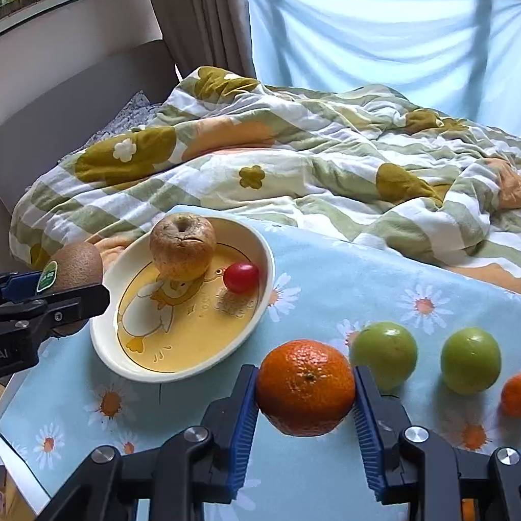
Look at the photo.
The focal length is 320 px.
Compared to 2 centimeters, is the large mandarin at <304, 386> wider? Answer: Yep
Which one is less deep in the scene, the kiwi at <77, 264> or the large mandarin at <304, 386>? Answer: The large mandarin
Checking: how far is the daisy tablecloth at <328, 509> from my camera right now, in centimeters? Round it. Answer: About 19 centimeters
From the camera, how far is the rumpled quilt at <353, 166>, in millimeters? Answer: About 684 millimeters
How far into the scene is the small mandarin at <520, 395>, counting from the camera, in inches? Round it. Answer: About 8 inches
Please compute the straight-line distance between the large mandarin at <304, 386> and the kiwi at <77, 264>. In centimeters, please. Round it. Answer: About 15 centimeters
